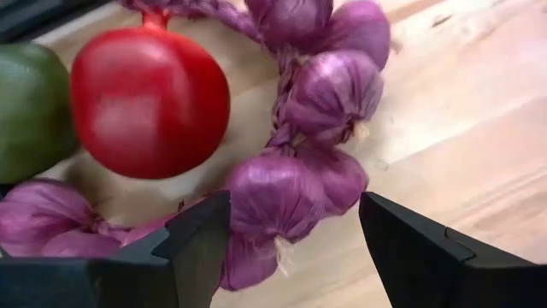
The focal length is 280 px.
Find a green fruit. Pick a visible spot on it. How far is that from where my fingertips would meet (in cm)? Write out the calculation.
Where the fingertips would meet: at (300, 204), depth ~ 11.0 cm
Green fruit: at (31, 108), depth ~ 14.6 cm
Forward = object depth - fingertip depth = 14.6 - 11.0 = 3.6 cm
Right of the fingertips ~ -14.0 cm
Down from the fingertips ~ -4.5 cm
Total distance = sqrt(forward**2 + right**2 + down**2) = sqrt(3.6**2 + (-14.0)**2 + (-4.5)**2) = 15.1 cm
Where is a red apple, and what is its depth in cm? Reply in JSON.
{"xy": [150, 101], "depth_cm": 12.2}
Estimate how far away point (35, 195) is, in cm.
16.1
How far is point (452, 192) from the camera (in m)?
0.19
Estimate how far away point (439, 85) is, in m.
0.19
